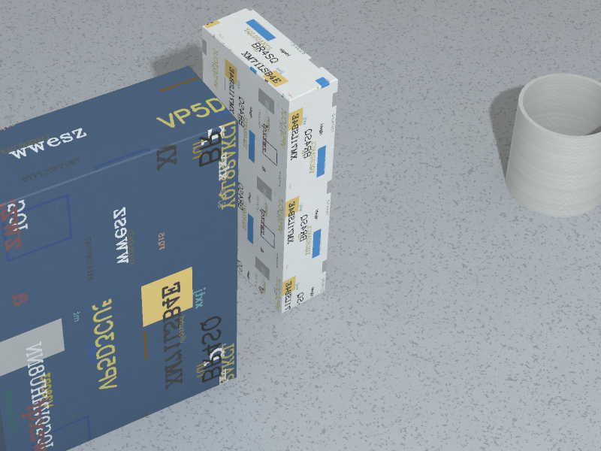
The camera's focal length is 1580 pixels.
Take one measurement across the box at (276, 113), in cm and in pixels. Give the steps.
Real size: about 20.6 cm
Opposite edges: (258, 13), (310, 297)
Size in pixels = sqrt((310 - 258)^2 + (297 - 13)^2) = 289 px
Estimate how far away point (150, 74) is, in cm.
128.6
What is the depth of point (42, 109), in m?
1.249
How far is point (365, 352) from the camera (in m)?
1.072
